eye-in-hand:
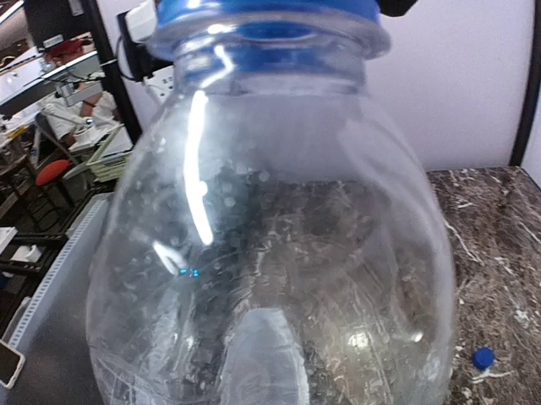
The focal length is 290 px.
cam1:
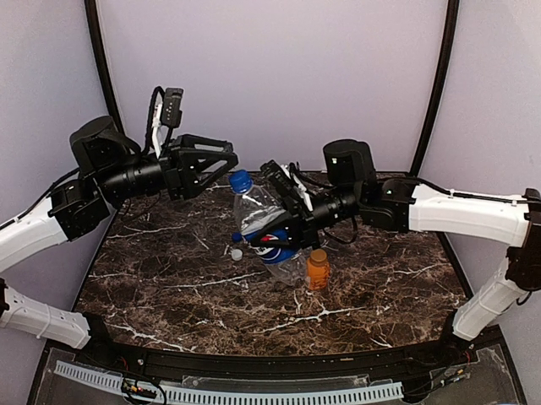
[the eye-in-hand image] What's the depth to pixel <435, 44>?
about 46.7cm
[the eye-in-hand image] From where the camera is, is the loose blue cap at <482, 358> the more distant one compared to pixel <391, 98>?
no
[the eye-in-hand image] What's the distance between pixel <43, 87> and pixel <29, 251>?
about 45.8cm
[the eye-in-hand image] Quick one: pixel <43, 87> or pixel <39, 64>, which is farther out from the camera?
pixel <39, 64>
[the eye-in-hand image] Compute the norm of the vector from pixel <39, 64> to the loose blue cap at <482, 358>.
about 440.8cm
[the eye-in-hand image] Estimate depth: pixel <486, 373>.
about 26.0cm
